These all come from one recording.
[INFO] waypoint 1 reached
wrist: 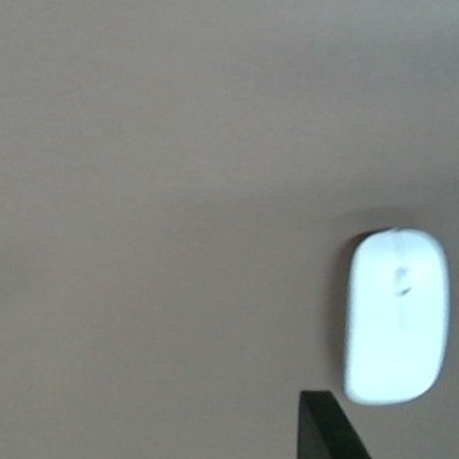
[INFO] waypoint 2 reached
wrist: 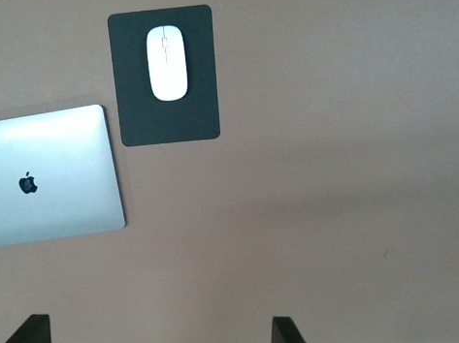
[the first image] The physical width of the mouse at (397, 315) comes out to 0.062 m.
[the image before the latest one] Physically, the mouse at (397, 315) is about 0.110 m in length.
